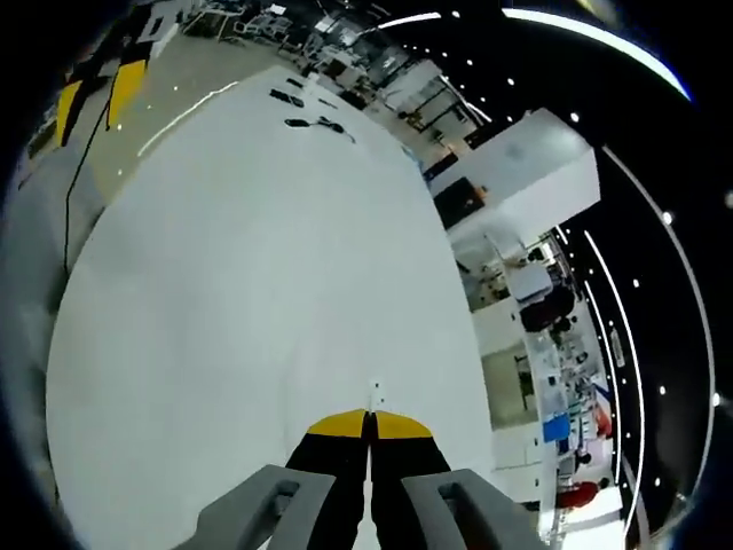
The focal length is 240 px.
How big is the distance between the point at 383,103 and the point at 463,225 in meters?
4.937

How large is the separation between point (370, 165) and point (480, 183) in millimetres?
2266

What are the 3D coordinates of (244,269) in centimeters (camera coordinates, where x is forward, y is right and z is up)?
(37.3, -20.8, 4.5)

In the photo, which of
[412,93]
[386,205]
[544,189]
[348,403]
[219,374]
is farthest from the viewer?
[412,93]

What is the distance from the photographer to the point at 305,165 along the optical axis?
24.00 inches

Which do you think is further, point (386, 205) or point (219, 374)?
point (386, 205)

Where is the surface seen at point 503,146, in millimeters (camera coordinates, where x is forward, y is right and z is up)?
(2331, 1768, 1954)

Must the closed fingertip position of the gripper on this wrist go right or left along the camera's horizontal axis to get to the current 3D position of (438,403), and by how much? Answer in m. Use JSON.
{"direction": "right", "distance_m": 0.178}

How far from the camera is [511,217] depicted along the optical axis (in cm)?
243.2

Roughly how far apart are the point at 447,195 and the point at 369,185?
7.032 feet

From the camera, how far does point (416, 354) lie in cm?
60.3

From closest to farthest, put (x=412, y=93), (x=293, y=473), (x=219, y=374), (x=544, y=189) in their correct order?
(x=293, y=473)
(x=219, y=374)
(x=544, y=189)
(x=412, y=93)

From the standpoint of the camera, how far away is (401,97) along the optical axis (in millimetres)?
4784

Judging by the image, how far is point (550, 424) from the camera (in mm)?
1493

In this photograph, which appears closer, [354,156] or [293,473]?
[293,473]

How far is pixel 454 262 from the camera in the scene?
1081mm

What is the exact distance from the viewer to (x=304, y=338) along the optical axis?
404mm

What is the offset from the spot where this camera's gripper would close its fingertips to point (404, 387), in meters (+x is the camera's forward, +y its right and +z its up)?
(0.396, 0.075, -0.154)

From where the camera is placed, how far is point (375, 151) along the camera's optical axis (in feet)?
3.398

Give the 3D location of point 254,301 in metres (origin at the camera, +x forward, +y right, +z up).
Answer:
(0.367, -0.184, -0.009)

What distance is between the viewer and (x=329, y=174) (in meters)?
0.670

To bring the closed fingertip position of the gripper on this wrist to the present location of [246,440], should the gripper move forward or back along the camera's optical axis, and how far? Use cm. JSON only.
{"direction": "forward", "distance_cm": 13.7}

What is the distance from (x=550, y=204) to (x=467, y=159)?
125.7cm

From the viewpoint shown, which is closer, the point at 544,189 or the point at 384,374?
the point at 384,374

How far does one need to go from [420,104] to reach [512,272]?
5649 mm

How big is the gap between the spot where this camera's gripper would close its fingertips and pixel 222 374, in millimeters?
271

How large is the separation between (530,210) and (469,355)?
2549 millimetres
